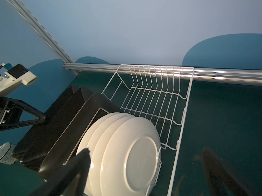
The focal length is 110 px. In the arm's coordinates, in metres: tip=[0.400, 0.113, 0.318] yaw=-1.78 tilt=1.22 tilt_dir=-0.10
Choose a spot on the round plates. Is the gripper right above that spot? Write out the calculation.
Round plates: pixel (131, 153)
Spot straight below the gripper: (171, 184)
Gap right in the image ≈ -0.071 m
Gap up in the image ≈ 0.043 m
Image right, in the arm's axes = (cos(yaw), sin(yaw)) = (cos(-1.78), sin(-1.78)) = (-0.208, -0.978)
Image up, in the arm's axes = (-sin(yaw), cos(yaw)) = (0.978, -0.208)
Move = gap right * image right + gap up * image up = -0.071 * (-0.208, -0.978) + 0.043 * (0.978, -0.208) = (0.057, 0.060) m
Target = tip + move = (0.400, 0.113) + (0.057, 0.060) = (0.457, 0.173) m
Distance to move = sqrt(0.057^2 + 0.060^2) = 0.083 m
Lined up (within 0.02 m)? 0.083 >= 0.02, so no
